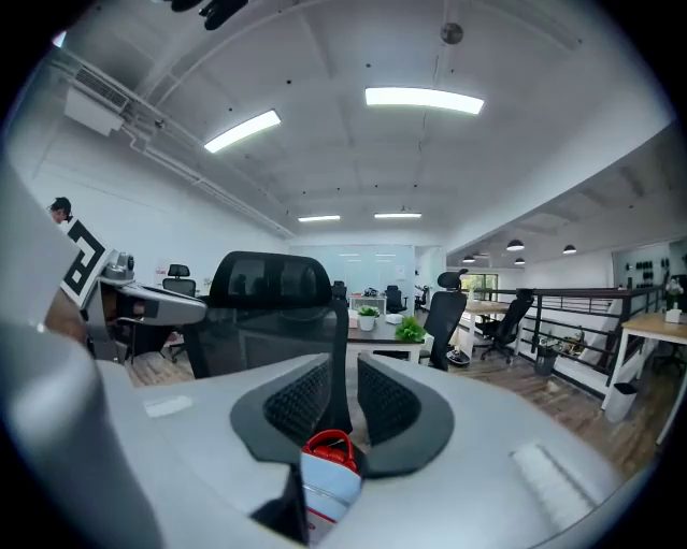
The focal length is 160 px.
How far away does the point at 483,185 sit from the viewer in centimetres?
253.6

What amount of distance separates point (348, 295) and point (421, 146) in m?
4.28

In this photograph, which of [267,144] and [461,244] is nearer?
[267,144]

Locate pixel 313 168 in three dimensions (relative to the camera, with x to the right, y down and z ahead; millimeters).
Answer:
(-713, -2528, 3436)

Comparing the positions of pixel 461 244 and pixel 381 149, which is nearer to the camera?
pixel 381 149

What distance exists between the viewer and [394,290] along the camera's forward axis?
15.361ft

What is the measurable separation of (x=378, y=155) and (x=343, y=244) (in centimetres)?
296.9

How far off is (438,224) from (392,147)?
3213mm

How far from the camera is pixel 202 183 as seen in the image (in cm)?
219.6

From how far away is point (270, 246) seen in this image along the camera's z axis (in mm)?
4985

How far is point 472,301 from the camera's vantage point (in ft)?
8.34

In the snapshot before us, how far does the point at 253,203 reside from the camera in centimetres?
366.9

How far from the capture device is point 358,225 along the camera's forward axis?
5362 mm

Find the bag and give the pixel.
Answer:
[327, 478]

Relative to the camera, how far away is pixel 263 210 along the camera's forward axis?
13.443 feet

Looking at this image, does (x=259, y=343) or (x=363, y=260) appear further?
(x=363, y=260)

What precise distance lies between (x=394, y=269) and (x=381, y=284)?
0.64 meters

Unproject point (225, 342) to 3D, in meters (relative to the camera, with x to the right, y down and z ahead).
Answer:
(-0.327, 0.187, 0.374)
